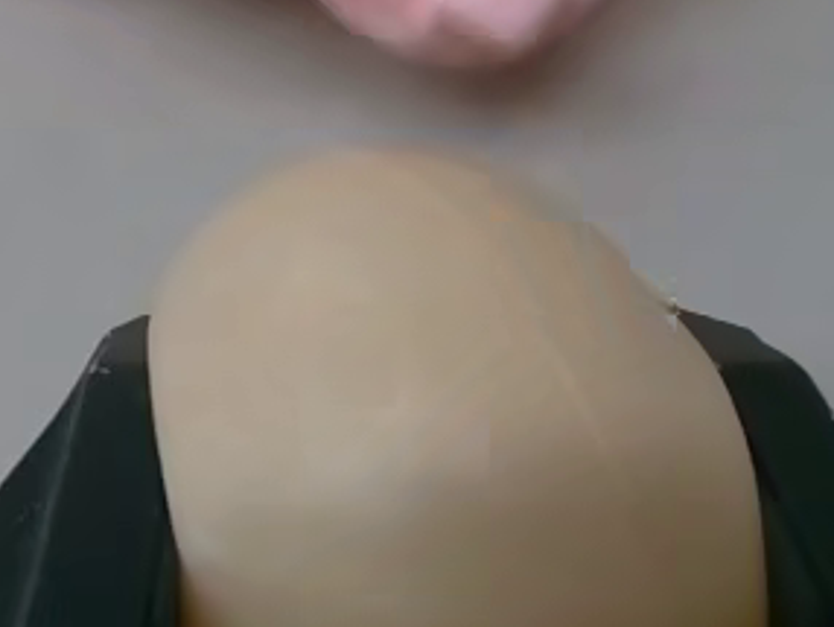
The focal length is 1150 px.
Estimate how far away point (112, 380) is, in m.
0.08
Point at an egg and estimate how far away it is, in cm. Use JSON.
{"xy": [456, 459], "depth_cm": 6.4}
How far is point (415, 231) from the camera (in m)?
0.07
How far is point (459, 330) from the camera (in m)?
0.07
